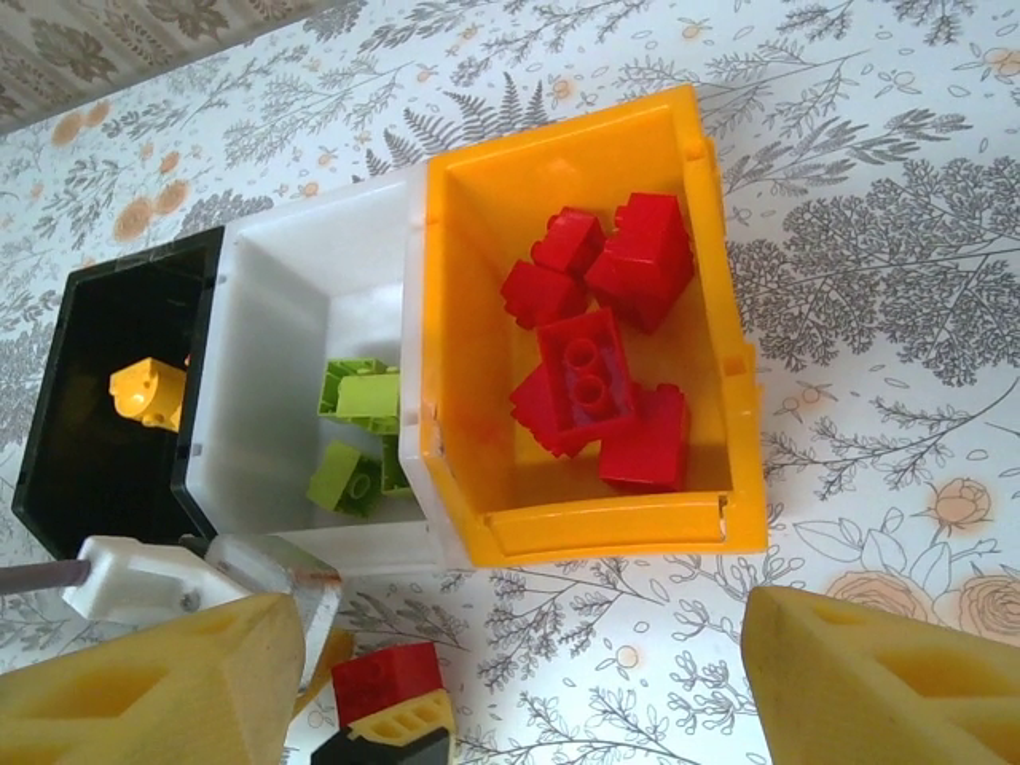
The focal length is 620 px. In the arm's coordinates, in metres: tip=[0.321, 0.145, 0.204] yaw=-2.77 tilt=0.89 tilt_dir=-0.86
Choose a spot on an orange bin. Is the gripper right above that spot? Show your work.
Orange bin: pixel (536, 521)
Going straight down, the gripper lands at: (692, 624)
Gap right in the image ~ -0.050 m
Gap up in the image ~ 0.039 m
Image right, in the arm's axes = (cos(yaw), sin(yaw)) = (cos(-2.77), sin(-2.77)) = (-0.932, -0.363)
Image up, in the arm's axes = (-sin(yaw), cos(yaw)) = (0.363, -0.932)
Move = gap right * image right + gap up * image up = -0.050 * (-0.932, -0.363) + 0.039 * (0.363, -0.932) = (0.061, -0.018) m
New position = tip + move = (0.321, 0.145) + (0.061, -0.018) = (0.382, 0.127) m
Length of the move = sqrt(0.061**2 + (-0.018)**2) = 0.064 m
Lined up (within 0.02 m)? 0.064 >= 0.02, so no
